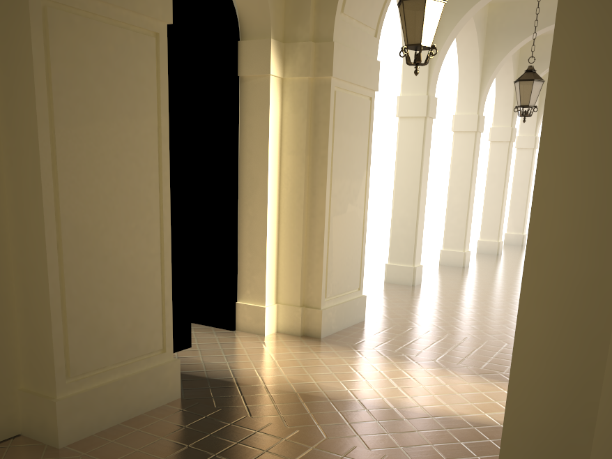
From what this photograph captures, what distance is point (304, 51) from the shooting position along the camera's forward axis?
8578 millimetres

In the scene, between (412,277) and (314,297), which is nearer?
(314,297)

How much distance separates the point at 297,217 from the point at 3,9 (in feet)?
15.5

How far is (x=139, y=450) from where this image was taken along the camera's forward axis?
4949 millimetres

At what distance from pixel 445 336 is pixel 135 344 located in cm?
514

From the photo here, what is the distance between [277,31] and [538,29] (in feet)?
31.5

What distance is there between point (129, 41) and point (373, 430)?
4033mm

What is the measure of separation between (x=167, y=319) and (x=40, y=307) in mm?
1375

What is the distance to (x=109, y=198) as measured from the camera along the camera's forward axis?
537 cm

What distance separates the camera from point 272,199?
8.79 metres

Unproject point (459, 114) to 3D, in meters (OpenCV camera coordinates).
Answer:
(4.04, -2.99, 16.81)

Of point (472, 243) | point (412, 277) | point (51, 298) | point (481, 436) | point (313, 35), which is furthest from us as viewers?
point (472, 243)

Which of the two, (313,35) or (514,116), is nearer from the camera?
(313,35)

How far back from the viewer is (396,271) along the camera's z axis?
13.7 meters

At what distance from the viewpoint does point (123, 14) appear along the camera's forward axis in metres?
5.45

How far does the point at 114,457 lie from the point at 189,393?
5.14ft

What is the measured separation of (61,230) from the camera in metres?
4.97

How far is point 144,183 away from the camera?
5723 millimetres

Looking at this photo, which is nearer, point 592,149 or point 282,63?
point 592,149

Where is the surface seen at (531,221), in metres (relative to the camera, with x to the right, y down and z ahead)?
(1.09, -0.04, 2.98)

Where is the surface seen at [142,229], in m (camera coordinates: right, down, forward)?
(-1.50, 0.01, 5.72)

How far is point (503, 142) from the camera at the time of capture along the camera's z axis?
65.6ft

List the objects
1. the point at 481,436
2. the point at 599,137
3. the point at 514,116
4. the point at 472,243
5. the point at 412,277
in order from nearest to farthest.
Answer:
the point at 599,137 < the point at 481,436 < the point at 412,277 < the point at 514,116 < the point at 472,243
